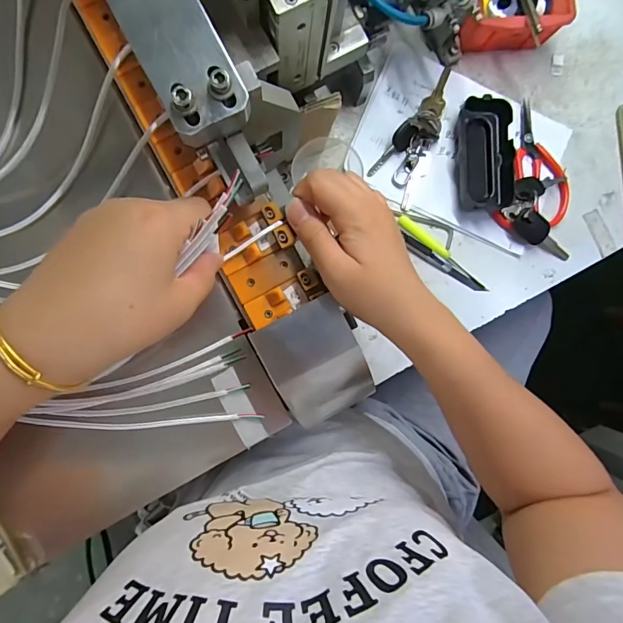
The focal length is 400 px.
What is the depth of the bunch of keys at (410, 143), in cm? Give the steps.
Edges: (449, 65), (392, 183)
Real span ≈ 13.2 cm
Apparent span = √((449 - 392)² + (183 - 65)²) = 131 px
Distance = focal length × real span / apparent span = 400 × 13.2 / 131 = 40.3 cm
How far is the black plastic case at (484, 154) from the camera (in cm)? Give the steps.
Edges: (484, 95), (484, 210)
Real span ≈ 11.8 cm
Apparent span = 210 - 95 = 115 px
Distance = focal length × real span / apparent span = 400 × 11.8 / 115 = 41.0 cm
